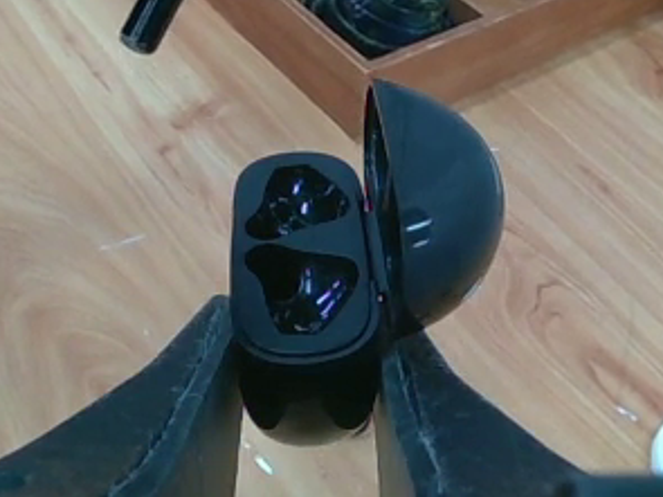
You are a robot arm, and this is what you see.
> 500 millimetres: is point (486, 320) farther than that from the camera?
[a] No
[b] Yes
a
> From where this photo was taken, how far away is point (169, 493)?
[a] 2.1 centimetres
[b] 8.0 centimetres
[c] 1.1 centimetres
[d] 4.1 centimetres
b
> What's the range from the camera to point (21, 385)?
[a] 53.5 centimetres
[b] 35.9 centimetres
b
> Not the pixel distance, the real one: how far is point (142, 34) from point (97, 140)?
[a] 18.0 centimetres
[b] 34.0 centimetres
b
